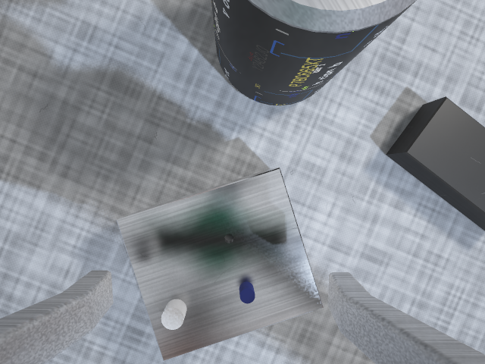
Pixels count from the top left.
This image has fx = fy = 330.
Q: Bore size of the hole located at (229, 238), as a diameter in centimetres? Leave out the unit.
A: 0.5
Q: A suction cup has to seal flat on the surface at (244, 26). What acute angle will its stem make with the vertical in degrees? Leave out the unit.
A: 90
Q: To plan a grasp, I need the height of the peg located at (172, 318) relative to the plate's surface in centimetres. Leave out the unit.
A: 1.0
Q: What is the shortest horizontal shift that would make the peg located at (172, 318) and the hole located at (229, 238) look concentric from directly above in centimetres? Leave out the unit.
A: 4.4
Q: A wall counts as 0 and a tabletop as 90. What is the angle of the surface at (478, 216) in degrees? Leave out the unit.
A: 0
